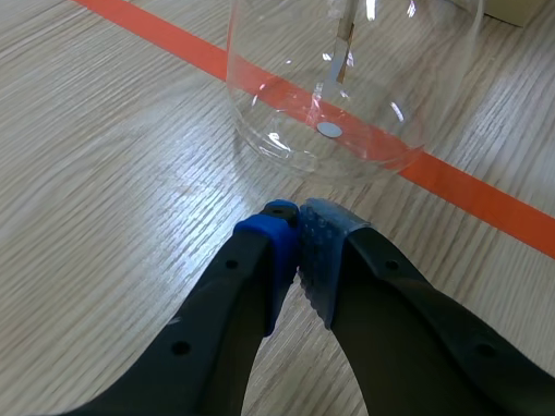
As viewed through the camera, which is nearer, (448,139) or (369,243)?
(369,243)

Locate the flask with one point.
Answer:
(349, 62)

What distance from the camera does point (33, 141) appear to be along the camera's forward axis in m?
0.193

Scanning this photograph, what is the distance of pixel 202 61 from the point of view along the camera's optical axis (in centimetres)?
22.9

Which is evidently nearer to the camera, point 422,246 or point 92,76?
point 422,246

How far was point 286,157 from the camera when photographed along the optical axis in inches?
7.49

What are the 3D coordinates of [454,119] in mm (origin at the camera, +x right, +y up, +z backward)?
(88, 45, -215)

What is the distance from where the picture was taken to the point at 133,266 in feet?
0.531

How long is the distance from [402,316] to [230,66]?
17.2cm

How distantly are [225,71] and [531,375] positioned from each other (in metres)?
0.194

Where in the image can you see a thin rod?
(350, 9)

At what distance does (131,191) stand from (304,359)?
0.323 feet

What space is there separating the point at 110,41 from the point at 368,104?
0.145m

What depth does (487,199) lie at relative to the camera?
0.188 meters

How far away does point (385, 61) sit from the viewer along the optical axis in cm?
23.6

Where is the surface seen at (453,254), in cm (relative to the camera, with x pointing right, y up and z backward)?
(7.0, -1.8, -17.2)

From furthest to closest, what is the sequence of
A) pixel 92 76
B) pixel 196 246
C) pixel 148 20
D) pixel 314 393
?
pixel 148 20 → pixel 92 76 → pixel 196 246 → pixel 314 393

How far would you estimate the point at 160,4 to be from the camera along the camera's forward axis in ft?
0.841

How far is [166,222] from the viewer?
17.3 centimetres
